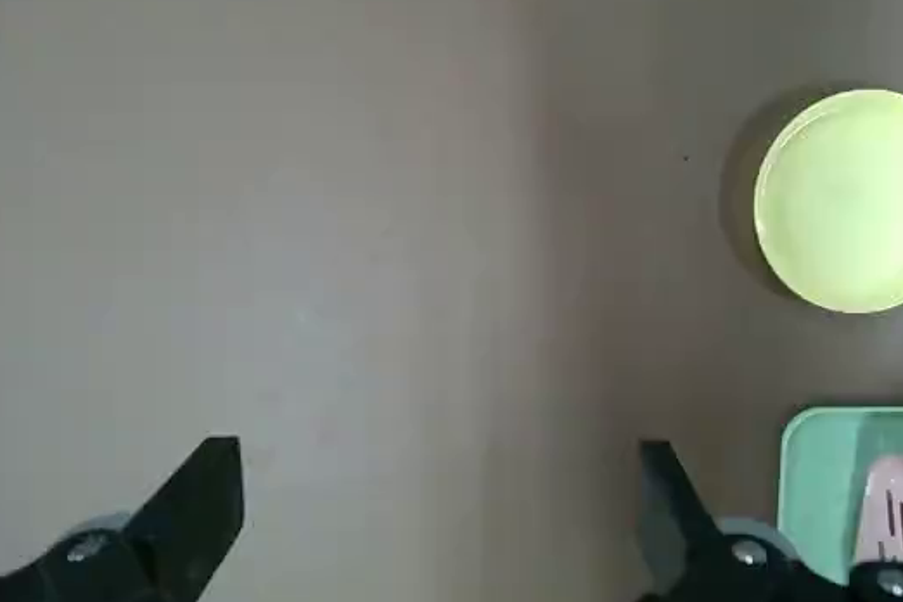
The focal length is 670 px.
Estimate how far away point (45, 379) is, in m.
0.57
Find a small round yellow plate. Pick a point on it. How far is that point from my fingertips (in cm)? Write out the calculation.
Where the fingertips would meet: pixel (443, 450), depth ~ 15.6 cm
Small round yellow plate: pixel (865, 196), depth ~ 56.8 cm
Ahead = object depth - fingertip depth = 56.8 - 15.6 = 41.2 cm
Right of the fingertips ~ 33.8 cm
Down from the fingertips ~ -8.2 cm
Straight-line distance = sqrt(ahead**2 + right**2 + down**2) = sqrt(41.2**2 + 33.8**2 + (-8.2)**2) = 53.9 cm
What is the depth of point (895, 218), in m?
0.57
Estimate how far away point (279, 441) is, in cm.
57.6
